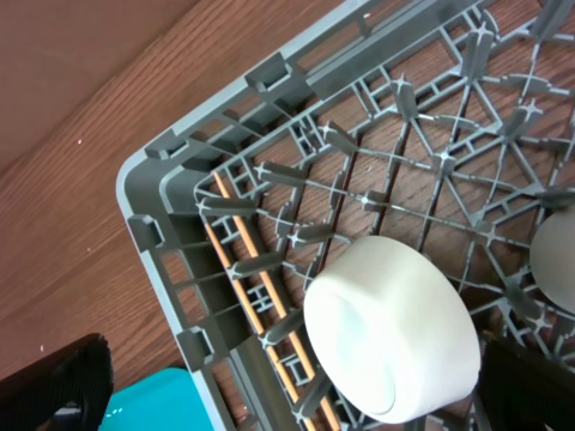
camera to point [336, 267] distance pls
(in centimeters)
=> 24.2 cm
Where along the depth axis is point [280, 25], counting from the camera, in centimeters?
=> 36.4 cm
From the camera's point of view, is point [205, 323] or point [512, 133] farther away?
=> Point [205, 323]
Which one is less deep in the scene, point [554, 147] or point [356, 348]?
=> Point [356, 348]
